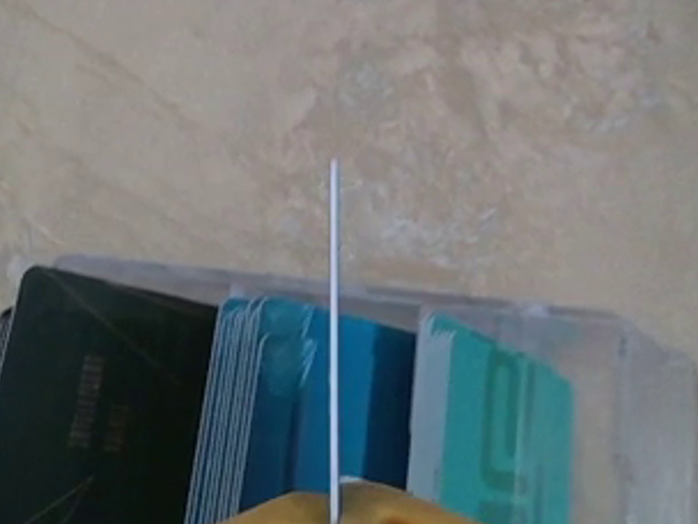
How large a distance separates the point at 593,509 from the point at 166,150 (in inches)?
5.30

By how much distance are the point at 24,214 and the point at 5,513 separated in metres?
0.115

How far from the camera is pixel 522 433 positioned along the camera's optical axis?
168 mm

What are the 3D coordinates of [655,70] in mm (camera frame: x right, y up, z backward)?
(73, 46, -213)

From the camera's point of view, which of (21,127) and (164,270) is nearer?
(164,270)

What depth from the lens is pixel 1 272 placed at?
235 mm

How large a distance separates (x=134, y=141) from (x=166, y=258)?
0.035m

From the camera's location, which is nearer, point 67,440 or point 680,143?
point 67,440

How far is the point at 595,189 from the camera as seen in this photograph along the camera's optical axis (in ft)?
0.684

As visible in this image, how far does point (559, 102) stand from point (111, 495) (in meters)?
0.136

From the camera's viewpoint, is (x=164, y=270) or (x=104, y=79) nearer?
(x=164, y=270)

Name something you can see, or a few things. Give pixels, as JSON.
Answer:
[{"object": "credit card", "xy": [331, 320]}]

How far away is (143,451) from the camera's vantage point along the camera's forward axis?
15.3 cm

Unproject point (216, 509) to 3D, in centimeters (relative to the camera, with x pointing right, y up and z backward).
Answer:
(-2.1, -3.9, -14.4)

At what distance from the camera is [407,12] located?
231 mm

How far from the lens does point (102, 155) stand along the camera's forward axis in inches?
9.37

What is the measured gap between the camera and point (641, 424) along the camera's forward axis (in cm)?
19.2

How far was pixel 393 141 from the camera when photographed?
222 millimetres
